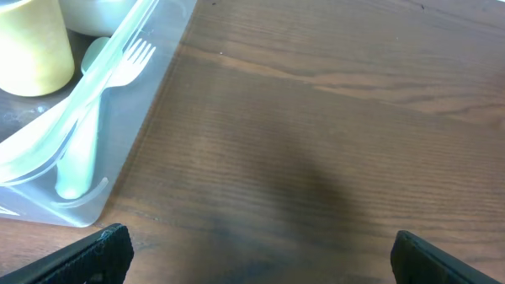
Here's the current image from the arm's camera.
> How much must you move, and which ways, to put your fingers on the container seen at (34, 150)?
A: right by 110 millimetres, up by 16 millimetres, forward by 49 millimetres
B: left by 110 millimetres, up by 16 millimetres, forward by 49 millimetres
B
